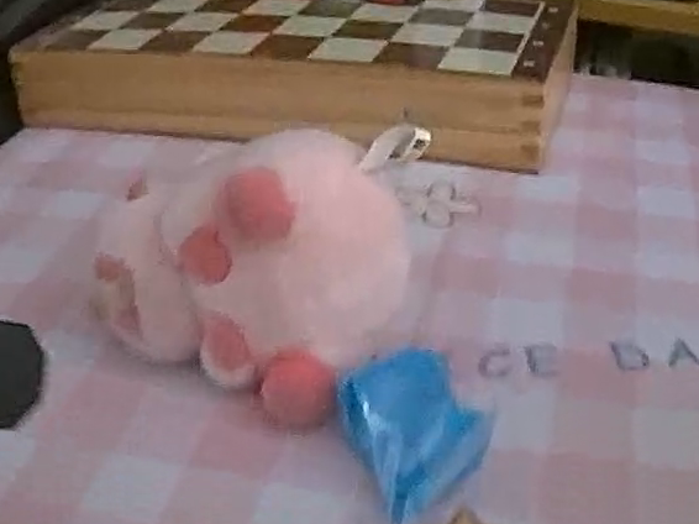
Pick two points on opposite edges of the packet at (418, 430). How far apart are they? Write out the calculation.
Real size: about 3.4 cm
Edge pixels: (359, 462), (467, 405)
Size in the image = sqrt((467 - 359)^2 + (462 - 405)^2) = 122 px
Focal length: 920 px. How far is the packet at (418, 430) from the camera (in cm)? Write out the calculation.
Distance from the camera = focal length * real size / size in the image = 920 * 3.4 / 122 = 25.6 cm
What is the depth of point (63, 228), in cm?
37.7
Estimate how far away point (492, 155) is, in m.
0.416
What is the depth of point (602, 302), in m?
0.340
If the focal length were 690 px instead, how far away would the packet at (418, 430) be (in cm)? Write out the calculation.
Distance from the camera = focal length * real size / size in the image = 690 * 3.4 / 122 = 19.2 cm
